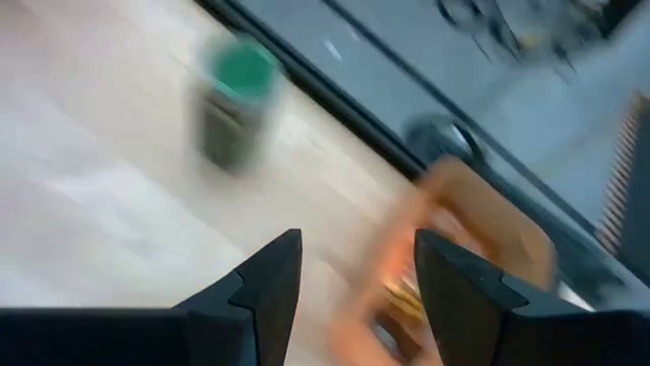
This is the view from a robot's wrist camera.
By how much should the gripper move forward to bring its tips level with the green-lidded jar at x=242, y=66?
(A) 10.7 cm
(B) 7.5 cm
(A)
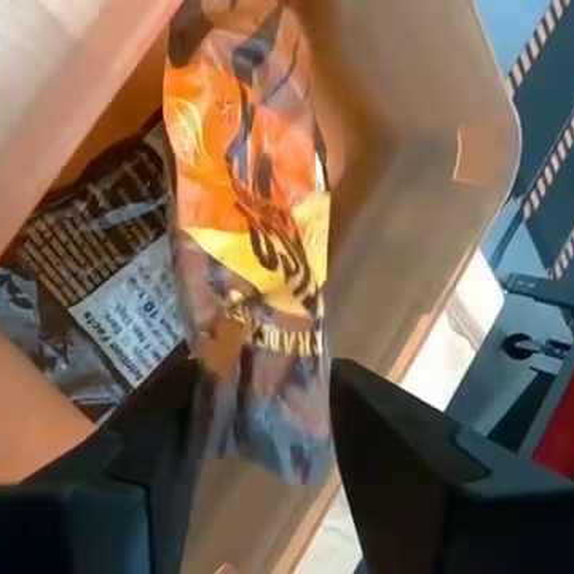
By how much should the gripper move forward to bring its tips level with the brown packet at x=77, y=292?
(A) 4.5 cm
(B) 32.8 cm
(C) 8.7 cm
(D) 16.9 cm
(A)
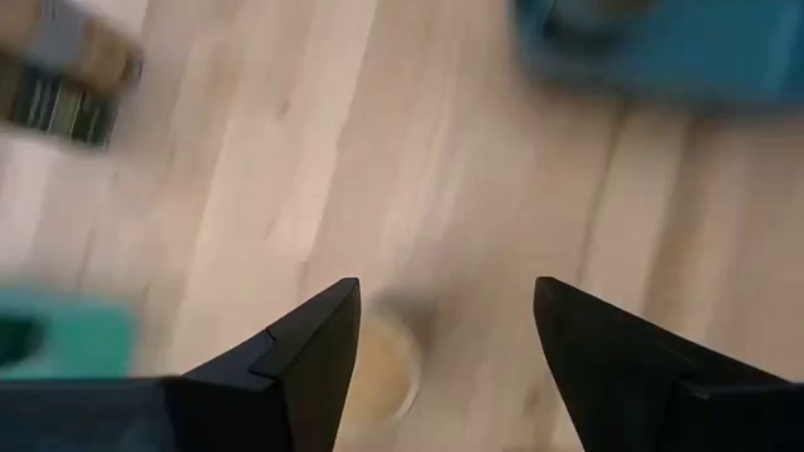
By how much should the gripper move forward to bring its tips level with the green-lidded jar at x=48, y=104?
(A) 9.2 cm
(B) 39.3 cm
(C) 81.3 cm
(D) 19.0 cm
(D)
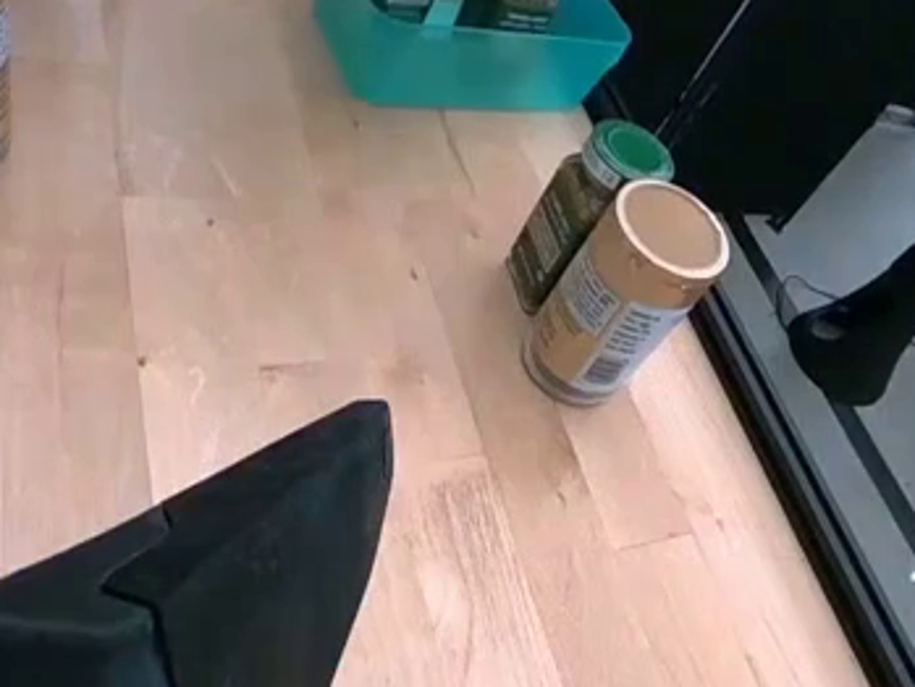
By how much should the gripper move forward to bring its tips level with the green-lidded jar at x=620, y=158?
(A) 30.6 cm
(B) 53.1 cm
(A)
